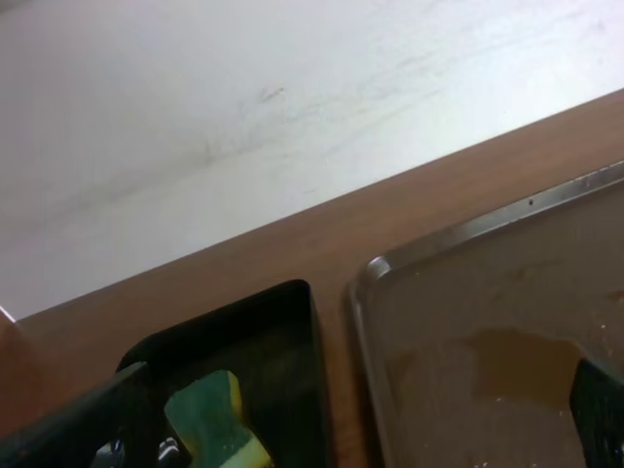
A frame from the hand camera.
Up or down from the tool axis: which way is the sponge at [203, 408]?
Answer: down
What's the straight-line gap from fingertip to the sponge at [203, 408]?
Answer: about 262 millimetres
